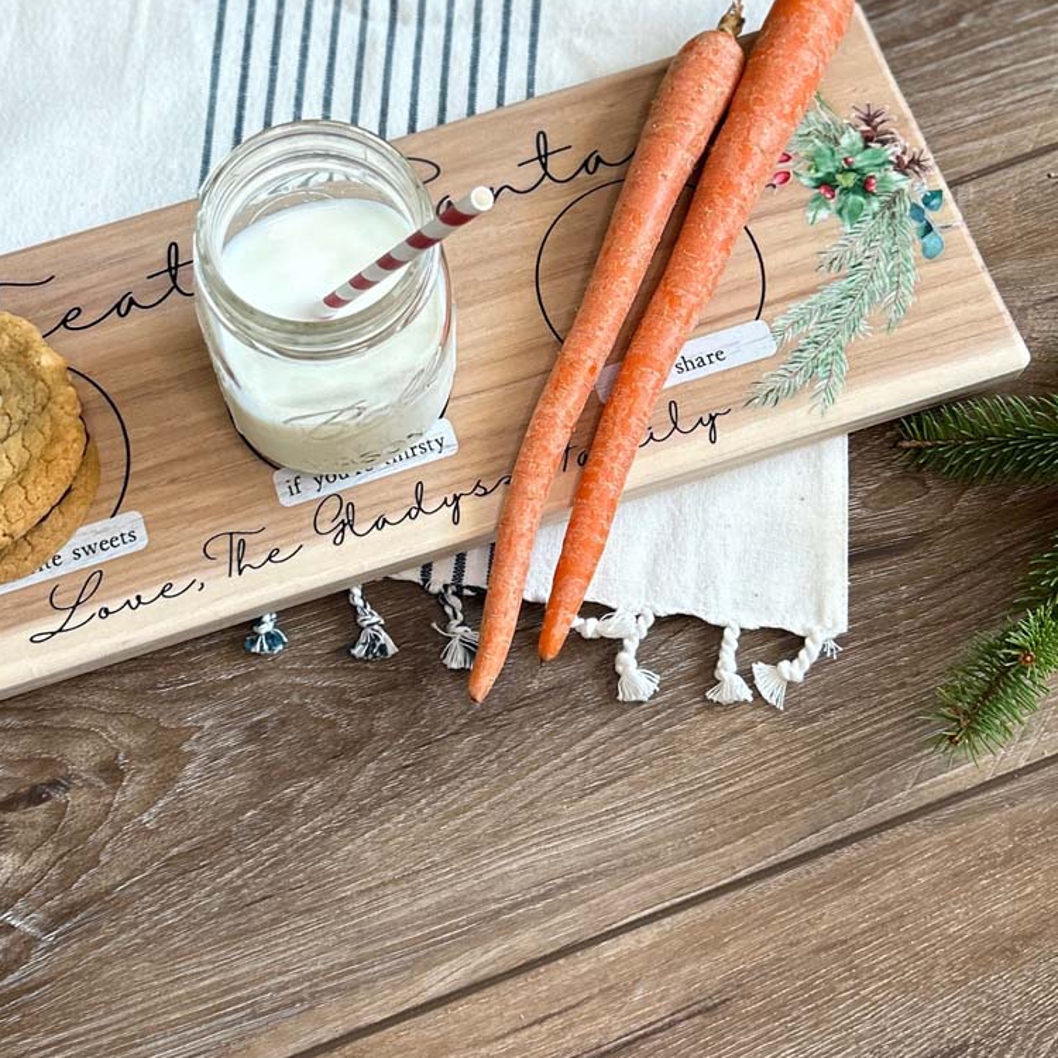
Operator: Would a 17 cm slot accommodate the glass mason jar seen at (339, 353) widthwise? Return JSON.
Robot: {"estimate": true}
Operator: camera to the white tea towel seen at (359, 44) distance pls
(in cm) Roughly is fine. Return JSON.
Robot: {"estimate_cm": 87}
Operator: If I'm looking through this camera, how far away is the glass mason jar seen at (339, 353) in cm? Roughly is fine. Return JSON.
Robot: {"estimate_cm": 69}
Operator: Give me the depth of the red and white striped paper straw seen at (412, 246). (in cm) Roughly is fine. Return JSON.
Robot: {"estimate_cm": 66}
